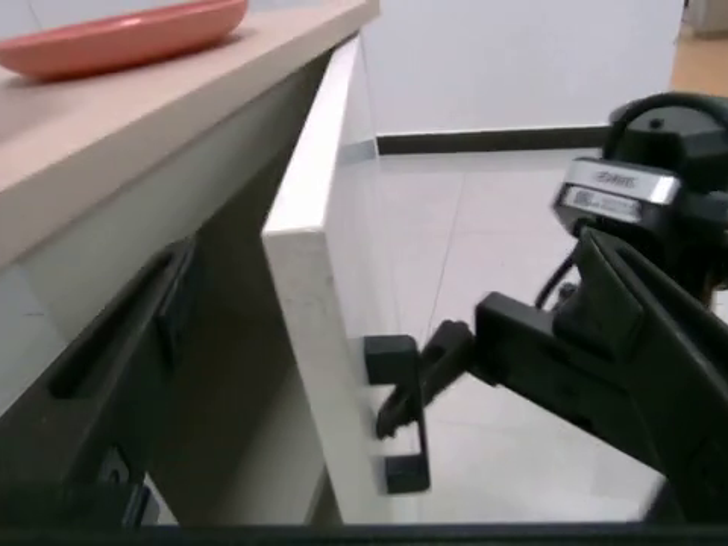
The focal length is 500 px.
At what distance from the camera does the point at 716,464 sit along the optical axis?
0.270ft

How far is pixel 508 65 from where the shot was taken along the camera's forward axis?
1.744 metres

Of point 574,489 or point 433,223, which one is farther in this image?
point 433,223

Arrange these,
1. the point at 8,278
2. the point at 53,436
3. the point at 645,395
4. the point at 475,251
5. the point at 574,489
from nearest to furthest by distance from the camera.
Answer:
the point at 53,436 → the point at 645,395 → the point at 8,278 → the point at 574,489 → the point at 475,251

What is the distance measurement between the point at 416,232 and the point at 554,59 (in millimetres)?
784

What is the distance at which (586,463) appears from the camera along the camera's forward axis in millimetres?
751

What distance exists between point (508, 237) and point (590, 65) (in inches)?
27.77

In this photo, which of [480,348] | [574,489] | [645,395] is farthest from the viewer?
[574,489]

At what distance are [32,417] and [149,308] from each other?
0.031 m

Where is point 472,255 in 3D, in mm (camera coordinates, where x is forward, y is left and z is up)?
(1465, -314, 50)

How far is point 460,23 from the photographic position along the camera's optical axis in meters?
1.683

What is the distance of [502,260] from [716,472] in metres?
1.394

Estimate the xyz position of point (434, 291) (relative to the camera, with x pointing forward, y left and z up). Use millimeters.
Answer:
(1357, -189, -52)

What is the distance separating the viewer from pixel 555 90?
1.768 metres

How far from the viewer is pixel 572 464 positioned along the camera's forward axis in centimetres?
75.1

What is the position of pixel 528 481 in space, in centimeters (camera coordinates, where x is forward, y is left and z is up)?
(77.2, -25.5, -32.5)

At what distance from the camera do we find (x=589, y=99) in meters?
1.767

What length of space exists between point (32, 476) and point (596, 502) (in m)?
0.887

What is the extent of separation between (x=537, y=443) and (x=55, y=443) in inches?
29.82

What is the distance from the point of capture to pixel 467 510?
0.822m

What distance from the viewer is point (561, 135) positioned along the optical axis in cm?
186.9

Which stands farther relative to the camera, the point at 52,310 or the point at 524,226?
the point at 524,226

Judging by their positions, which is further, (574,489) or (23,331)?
(574,489)
